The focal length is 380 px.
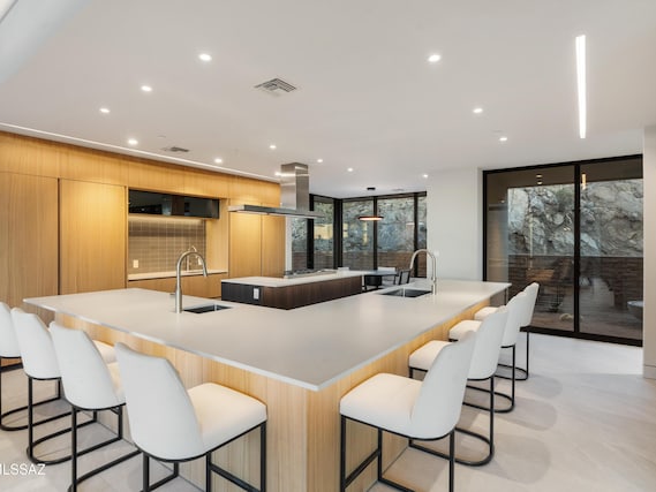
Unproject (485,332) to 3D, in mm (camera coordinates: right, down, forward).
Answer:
(863, 474, 2131)

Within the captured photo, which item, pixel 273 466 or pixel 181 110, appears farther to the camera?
pixel 181 110

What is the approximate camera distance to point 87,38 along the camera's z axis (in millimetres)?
2040

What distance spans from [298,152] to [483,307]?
2.86 metres

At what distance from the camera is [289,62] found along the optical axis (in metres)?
2.40

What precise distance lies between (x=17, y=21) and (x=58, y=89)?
0.45 meters

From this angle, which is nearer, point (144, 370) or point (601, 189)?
point (144, 370)

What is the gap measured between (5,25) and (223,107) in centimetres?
159

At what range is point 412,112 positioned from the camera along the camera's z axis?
3329 millimetres

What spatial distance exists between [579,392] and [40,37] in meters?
4.87

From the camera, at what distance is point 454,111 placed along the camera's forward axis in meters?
3.31

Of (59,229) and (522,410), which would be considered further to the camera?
(59,229)

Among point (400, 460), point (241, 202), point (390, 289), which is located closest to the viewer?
point (400, 460)

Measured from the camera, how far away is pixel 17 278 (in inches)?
152

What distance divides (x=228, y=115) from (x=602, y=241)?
16.8 ft

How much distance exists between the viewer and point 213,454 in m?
2.01

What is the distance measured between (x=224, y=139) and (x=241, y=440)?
320cm

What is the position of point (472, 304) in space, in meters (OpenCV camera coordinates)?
(1.16, 0.47, 3.12)

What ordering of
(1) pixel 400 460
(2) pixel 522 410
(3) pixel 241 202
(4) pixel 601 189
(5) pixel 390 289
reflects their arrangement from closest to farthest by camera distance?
(1) pixel 400 460
(2) pixel 522 410
(5) pixel 390 289
(4) pixel 601 189
(3) pixel 241 202

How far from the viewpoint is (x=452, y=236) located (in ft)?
19.9

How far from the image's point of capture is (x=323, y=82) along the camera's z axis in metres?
2.69

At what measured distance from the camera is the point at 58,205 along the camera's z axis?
4174mm

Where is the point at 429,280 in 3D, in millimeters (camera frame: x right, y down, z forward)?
(1280, 438, 4901)
